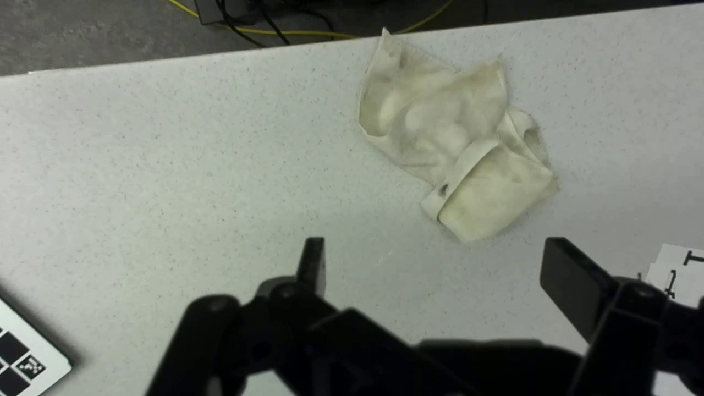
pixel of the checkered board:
(25, 355)
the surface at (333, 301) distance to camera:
19.1 in
